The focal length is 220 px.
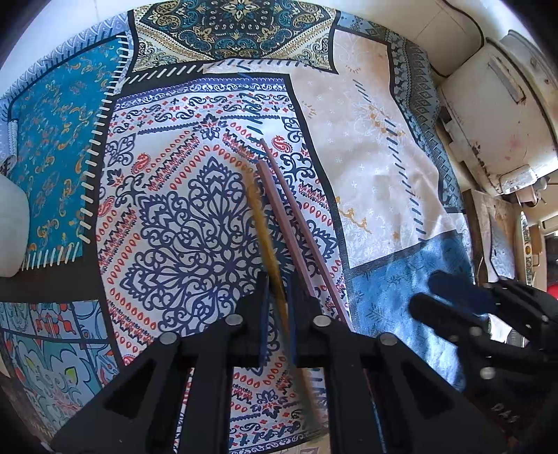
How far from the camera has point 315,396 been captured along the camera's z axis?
0.12m

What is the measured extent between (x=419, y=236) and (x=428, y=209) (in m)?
0.04

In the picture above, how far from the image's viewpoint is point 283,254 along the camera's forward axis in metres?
0.14

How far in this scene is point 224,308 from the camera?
0.397 ft

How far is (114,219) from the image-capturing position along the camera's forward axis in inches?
4.38

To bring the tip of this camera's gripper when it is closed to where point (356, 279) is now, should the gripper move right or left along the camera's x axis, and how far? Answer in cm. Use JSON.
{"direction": "right", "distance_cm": 5.7}

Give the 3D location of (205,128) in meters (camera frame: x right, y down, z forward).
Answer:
(-0.056, -0.072, 0.142)

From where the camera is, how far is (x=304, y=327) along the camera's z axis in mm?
76

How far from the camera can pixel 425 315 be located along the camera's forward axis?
9.7 centimetres

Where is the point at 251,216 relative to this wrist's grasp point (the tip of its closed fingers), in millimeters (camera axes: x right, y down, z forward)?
(-18, -40, 7)

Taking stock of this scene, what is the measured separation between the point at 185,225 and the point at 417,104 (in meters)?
0.34

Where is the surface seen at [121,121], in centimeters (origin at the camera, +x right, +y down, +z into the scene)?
(-13.1, -8.6, 12.5)

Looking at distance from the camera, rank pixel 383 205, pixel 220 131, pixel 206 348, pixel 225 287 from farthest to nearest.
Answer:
pixel 383 205 → pixel 220 131 → pixel 225 287 → pixel 206 348

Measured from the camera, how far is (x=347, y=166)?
0.552ft

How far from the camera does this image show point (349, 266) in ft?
0.48

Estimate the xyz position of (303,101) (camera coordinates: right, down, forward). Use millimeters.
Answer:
(23, -116, 176)

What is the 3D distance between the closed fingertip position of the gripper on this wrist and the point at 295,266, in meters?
0.01

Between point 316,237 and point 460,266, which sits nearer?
point 316,237

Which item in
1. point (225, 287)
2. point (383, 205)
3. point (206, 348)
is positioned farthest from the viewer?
point (383, 205)

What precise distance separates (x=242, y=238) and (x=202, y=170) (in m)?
0.05

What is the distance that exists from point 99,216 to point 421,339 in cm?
29.1

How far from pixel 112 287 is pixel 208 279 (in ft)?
0.22

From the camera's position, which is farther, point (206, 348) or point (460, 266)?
point (460, 266)

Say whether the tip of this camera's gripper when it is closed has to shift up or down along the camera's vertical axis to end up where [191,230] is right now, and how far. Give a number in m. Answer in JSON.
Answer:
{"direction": "up", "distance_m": 0.031}

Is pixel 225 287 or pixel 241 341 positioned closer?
pixel 241 341

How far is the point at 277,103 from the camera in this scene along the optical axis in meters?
0.17

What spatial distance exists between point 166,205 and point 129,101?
11.3 centimetres
